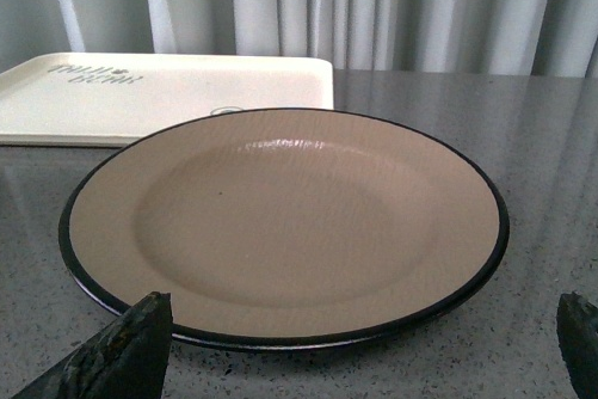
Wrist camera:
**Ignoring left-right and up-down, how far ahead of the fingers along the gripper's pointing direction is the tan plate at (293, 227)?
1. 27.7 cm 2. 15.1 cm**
2

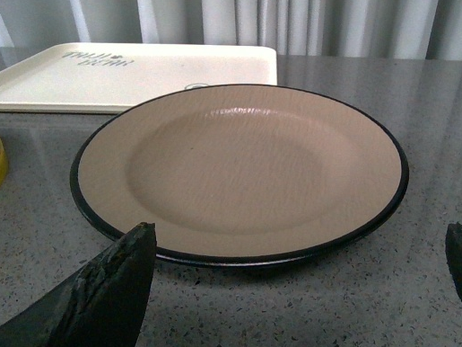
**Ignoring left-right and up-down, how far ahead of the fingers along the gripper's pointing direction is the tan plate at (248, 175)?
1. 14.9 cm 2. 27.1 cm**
1

